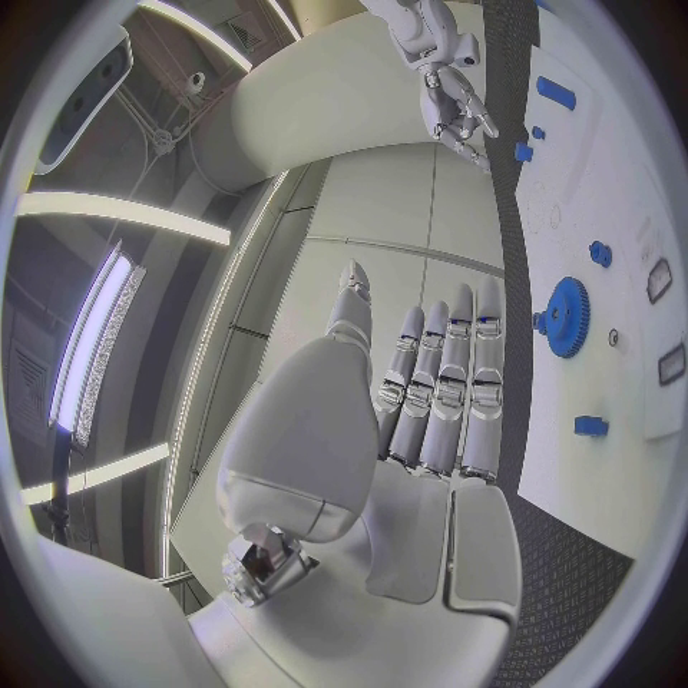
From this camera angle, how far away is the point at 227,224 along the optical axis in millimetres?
1634

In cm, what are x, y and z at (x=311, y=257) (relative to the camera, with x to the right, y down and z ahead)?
(-23.8, -47.8, 121.3)

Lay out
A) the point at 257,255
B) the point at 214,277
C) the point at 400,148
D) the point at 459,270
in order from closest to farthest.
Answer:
the point at 459,270 → the point at 400,148 → the point at 214,277 → the point at 257,255

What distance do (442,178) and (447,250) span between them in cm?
49.6

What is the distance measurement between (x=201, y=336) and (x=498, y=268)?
2156 mm

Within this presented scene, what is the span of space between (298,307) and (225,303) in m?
1.023

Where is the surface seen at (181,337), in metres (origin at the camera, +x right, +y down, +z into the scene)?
(-1.549, -0.081, 1.422)

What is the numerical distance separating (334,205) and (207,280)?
1270mm

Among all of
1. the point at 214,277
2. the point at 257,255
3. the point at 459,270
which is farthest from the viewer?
the point at 257,255

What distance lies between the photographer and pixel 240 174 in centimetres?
140.1

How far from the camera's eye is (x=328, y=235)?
120.4cm

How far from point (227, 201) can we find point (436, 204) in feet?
6.778

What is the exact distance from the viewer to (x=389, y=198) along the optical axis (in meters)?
1.121

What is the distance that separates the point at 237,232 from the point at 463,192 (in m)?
1.869

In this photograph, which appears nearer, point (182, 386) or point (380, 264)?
point (380, 264)

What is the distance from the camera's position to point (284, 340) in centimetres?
114.9

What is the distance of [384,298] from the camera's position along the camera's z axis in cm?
100.1

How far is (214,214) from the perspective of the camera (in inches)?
62.50

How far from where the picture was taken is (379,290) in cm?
102.2

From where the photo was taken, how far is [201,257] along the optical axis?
1.526 m

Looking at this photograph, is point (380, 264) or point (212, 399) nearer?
point (380, 264)

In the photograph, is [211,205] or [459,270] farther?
[211,205]

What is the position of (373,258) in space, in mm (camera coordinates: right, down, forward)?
(145, -414, 1072)
